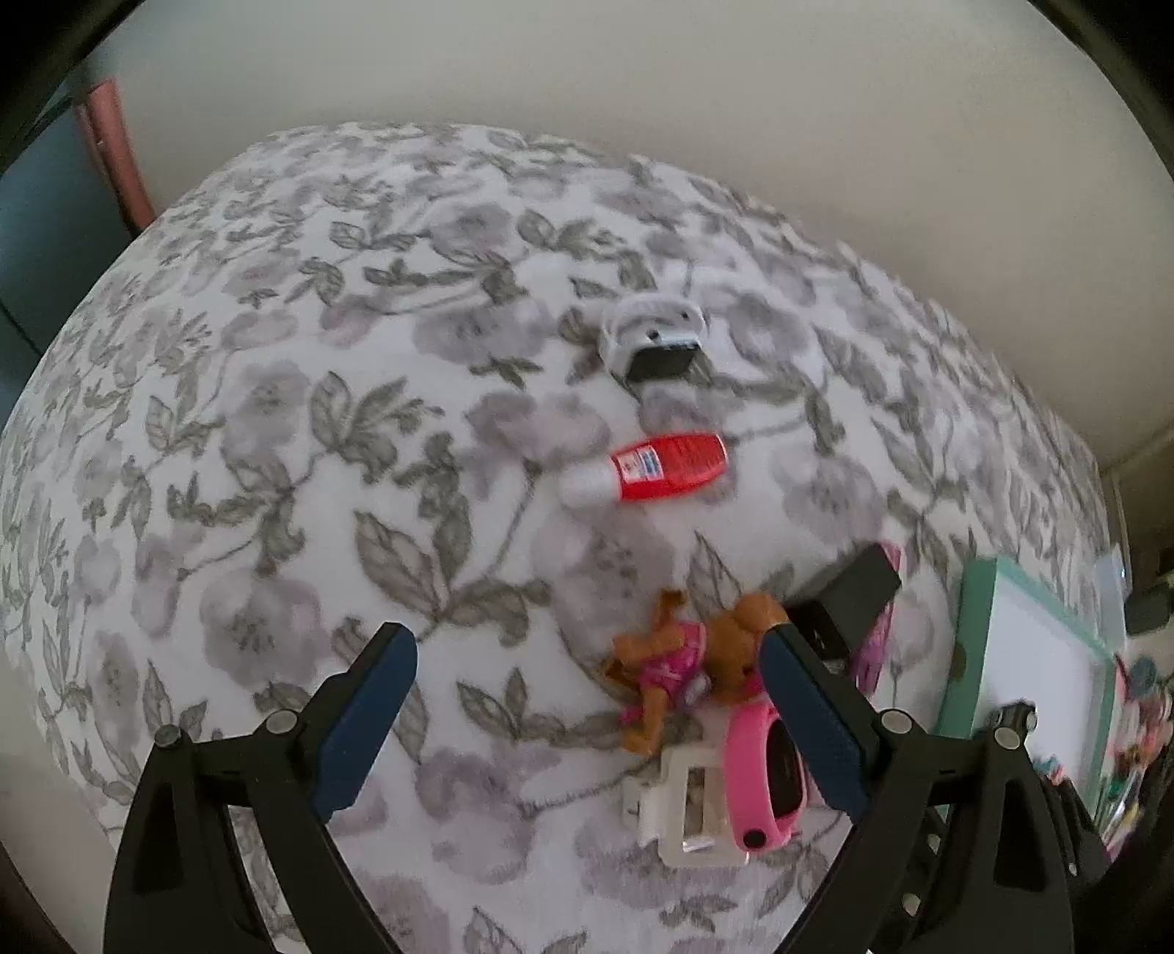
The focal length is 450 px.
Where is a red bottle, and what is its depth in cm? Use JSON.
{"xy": [666, 465], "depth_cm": 19.3}
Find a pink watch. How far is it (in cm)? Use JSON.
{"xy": [764, 770], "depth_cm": 12.3}
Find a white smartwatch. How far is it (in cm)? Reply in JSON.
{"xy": [654, 336], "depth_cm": 20.6}
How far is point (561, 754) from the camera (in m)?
0.162
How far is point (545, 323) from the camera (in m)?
0.233
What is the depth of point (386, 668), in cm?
9.1
